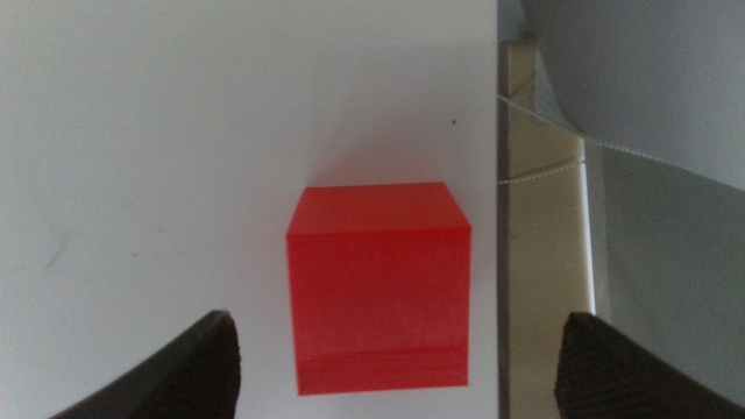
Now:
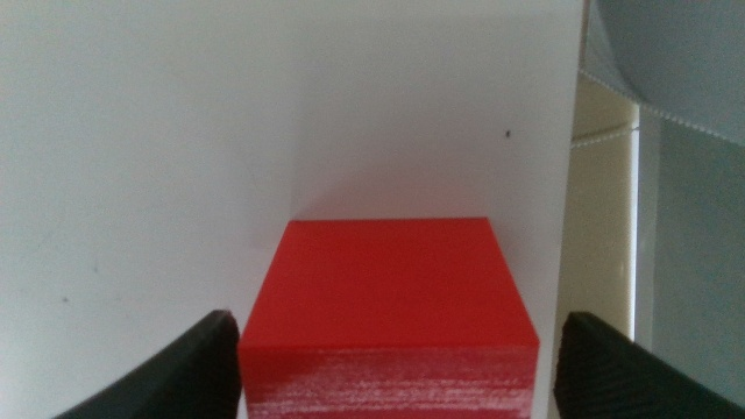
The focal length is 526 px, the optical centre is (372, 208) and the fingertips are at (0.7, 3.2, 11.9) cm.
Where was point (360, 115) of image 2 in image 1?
[352, 113]
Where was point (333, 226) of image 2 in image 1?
[336, 190]
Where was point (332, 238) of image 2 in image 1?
[337, 195]
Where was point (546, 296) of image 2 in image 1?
[486, 238]
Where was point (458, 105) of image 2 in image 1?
[419, 103]
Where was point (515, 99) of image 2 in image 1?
[457, 99]
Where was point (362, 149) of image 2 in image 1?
[354, 136]
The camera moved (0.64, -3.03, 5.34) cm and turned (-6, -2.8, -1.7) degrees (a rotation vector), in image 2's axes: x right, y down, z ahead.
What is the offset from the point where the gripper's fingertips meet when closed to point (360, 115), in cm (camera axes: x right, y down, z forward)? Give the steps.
Same point in image 1: (352, 113)
Lens distortion: small
With the camera's turn undone = (352, 113) rotated by (6, 2.8, 1.7) degrees = (381, 55)
Parallax in y = 55 - 115 = -60 px
Pixels from centre = 55 - 208 = -153 px
Depth = (focal length * move down - pixels from centre * move ahead) / parallax = (526 * (-3.03) - (-153) * 5.34) / (-60) = (-1593.78 - (-817.02)) / (-60) = -776.76 / (-60) = 12.9 cm
Right of the camera = (x - centre x) * depth / focal length = (360 - 372) * 12.9 / 526 = -0.3 cm
Down from the camera = (y - centre y) * depth / focal length = (115 - 208) * 12.9 / 526 = -2.3 cm
Offset = (right, down, depth) - fingertips = (-0.3, -2.3, 12.9) - (0.7, 3.2, 11.9) = (-1.0, -5.5, 1.0) cm
If I closed now, would that point be between the fingertips? no
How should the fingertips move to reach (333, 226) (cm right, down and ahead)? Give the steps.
Same point in image 1: (336, 190)
Lens distortion: small
With the camera's turn undone = (336, 190) rotated by (6, 2.8, 1.7) degrees = (363, 134)
Parallax in y = 134 - 226 = -92 px
Pixels from centre = 134 - 208 = -74 px
Depth = (focal length * move down - pixels from centre * move ahead) / parallax = (526 * (-3.03) - (-74) * 5.34) / (-92) = (-1593.78 - (-395.16)) / (-92) = -1198.62 / (-92) = 13.0 cm
Right of the camera = (x - centre x) * depth / focal length = (333 - 372) * 13.0 / 526 = -1.0 cm
Down from the camera = (y - centre y) * depth / focal length = (226 - 208) * 13.0 / 526 = 0.4 cm
Offset = (right, down, depth) - fingertips = (-1.0, 0.4, 13.0) - (0.7, 3.2, 11.9) = (-1.7, -2.8, 1.1) cm
If I closed now, would that point be between the fingertips? no
